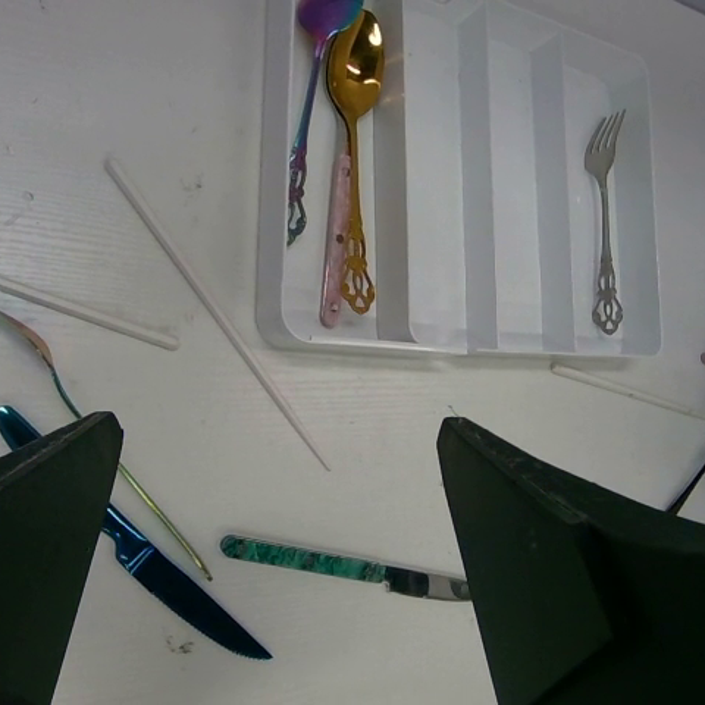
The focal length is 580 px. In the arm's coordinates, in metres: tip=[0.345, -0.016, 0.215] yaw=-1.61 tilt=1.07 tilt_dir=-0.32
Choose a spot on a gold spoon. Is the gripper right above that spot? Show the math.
Gold spoon: at (357, 52)
Spot straight below the gripper: (137, 430)
Gap right in the picture ~ 0.123 m
Gap up in the picture ~ 0.244 m
Picture right, in the arm's axes = (cos(yaw), sin(yaw)) = (cos(-1.61), sin(-1.61)) = (-0.039, -0.999)
Picture up, in the arm's axes = (-sin(yaw), cos(yaw)) = (0.999, -0.039)
Move = gap right * picture right + gap up * picture up = 0.123 * (-0.039, -0.999) + 0.244 * (0.999, -0.039) = (0.239, -0.132) m
Goal = tip + move = (0.345, -0.016) + (0.239, -0.132) = (0.584, -0.148) m
Length of the move = sqrt(0.239**2 + (-0.132)**2) = 0.273 m
Lined up (within 0.02 m)? 0.273 >= 0.02, so no
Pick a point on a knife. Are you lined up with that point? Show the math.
Knife: at (138, 557)
Spot straight below the gripper: (137, 430)
Gap right in the picture ~ 0.003 m
Gap up in the picture ~ -0.071 m
Picture right, in the arm's axes = (cos(yaw), sin(yaw)) = (cos(-1.61), sin(-1.61)) = (-0.039, -0.999)
Picture up, in the arm's axes = (-sin(yaw), cos(yaw)) = (0.999, -0.039)
Move = gap right * picture right + gap up * picture up = 0.003 * (-0.039, -0.999) + (-0.071) * (0.999, -0.039) = (-0.071, 0.000) m
Goal = tip + move = (0.345, -0.016) + (-0.071, 0.000) = (0.274, -0.016) m
Length of the move = sqrt((-0.071)**2 + 0.000**2) = 0.071 m
Lined up (within 0.02 m)? 0.071 >= 0.02, so no
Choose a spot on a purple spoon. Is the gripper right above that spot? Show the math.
Purple spoon: at (325, 22)
Spot straight below the gripper: (137, 430)
Gap right in the picture ~ 0.101 m
Gap up in the picture ~ 0.261 m
Picture right, in the arm's axes = (cos(yaw), sin(yaw)) = (cos(-1.61), sin(-1.61)) = (-0.039, -0.999)
Picture up, in the arm's axes = (-sin(yaw), cos(yaw)) = (0.999, -0.039)
Move = gap right * picture right + gap up * picture up = 0.101 * (-0.039, -0.999) + 0.261 * (0.999, -0.039) = (0.257, -0.111) m
Goal = tip + move = (0.345, -0.016) + (0.257, -0.111) = (0.602, -0.127) m
Length of the move = sqrt(0.257**2 + (-0.111)**2) = 0.280 m
Lined up (within 0.02 m)? 0.280 >= 0.02, so no
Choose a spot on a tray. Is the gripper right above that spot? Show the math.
Tray: at (481, 216)
Spot straight below the gripper: (137, 430)
Gap right in the picture ~ 0.247 m
Gap up in the picture ~ 0.162 m
Picture right, in the arm's axes = (cos(yaw), sin(yaw)) = (cos(-1.61), sin(-1.61)) = (-0.039, -0.999)
Picture up, in the arm's axes = (-sin(yaw), cos(yaw)) = (0.999, -0.039)
Move = gap right * picture right + gap up * picture up = 0.247 * (-0.039, -0.999) + 0.162 * (0.999, -0.039) = (0.152, -0.253) m
Goal = tip + move = (0.345, -0.016) + (0.152, -0.253) = (0.497, -0.269) m
Length of the move = sqrt(0.152**2 + (-0.253)**2) = 0.295 m
Lined up (within 0.02 m)? 0.295 >= 0.02, so no
